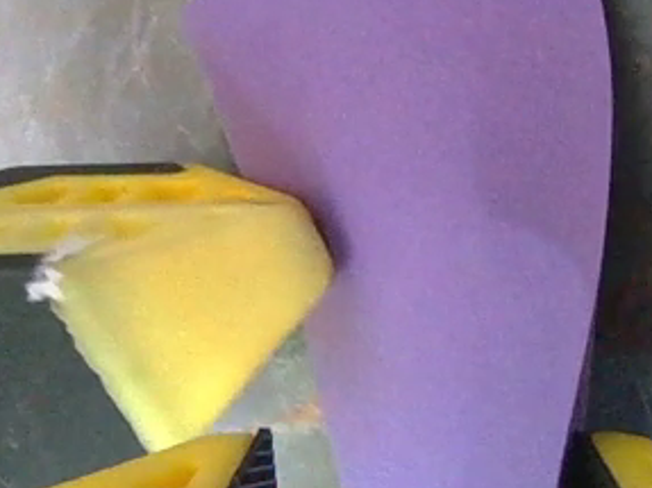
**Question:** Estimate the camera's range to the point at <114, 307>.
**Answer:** 12.8 centimetres

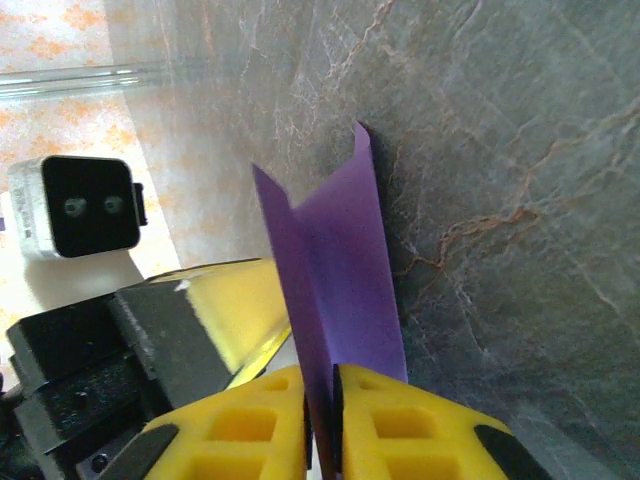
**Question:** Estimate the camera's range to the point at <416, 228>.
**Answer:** 10.2 centimetres

